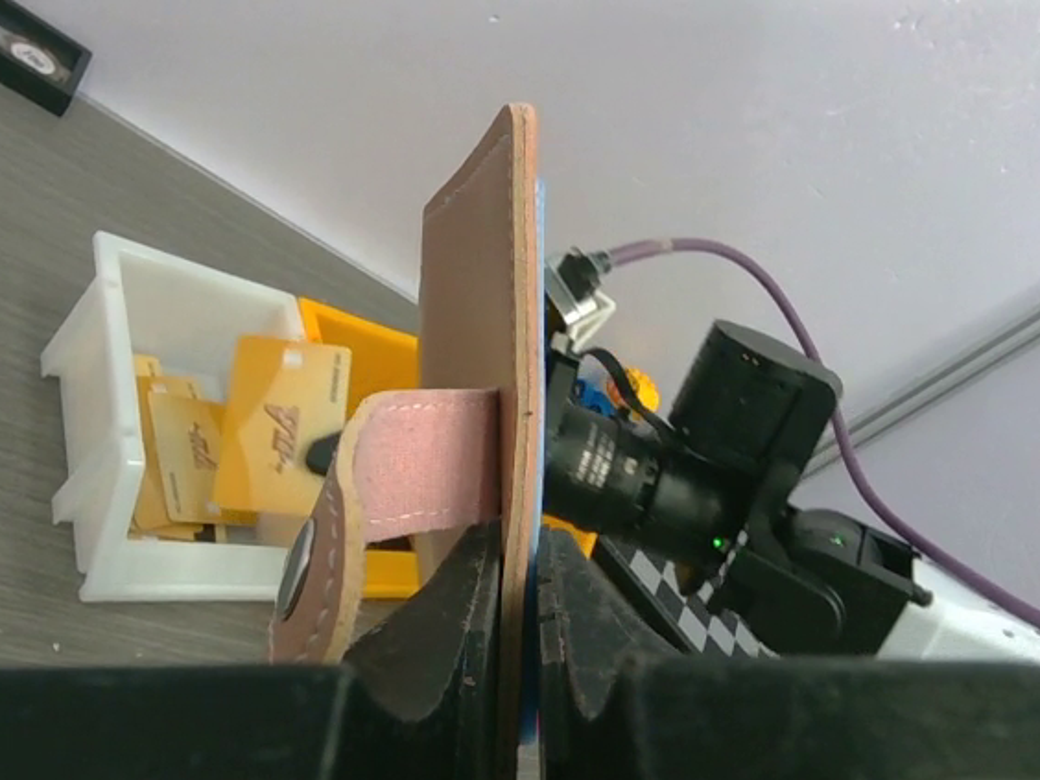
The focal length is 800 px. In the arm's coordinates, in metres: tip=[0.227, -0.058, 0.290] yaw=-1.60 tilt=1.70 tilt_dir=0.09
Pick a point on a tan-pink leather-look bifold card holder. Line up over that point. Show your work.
Tan-pink leather-look bifold card holder: pixel (476, 277)
Going straight down, the gripper lands: below the picture
Gap right in the picture ≈ -0.035 m
Gap up in the picture ≈ 0.015 m
Picture right, in the arm's axes = (cos(yaw), sin(yaw)) = (cos(-1.60), sin(-1.60)) = (-0.029, -1.000)
Picture up, in the arm's axes = (-sin(yaw), cos(yaw)) = (1.000, -0.029)
Move = gap right × picture right + gap up × picture up = -0.035 × (-0.029, -1.000) + 0.015 × (1.000, -0.029) = (0.016, 0.035) m
New position = tip + move = (0.227, -0.058) + (0.016, 0.035) = (0.243, -0.023) m
Distance to move = √(0.016² + 0.035²) = 0.038 m
Lined up already (within 0.02 m)? 0.038 ≥ 0.02, so no
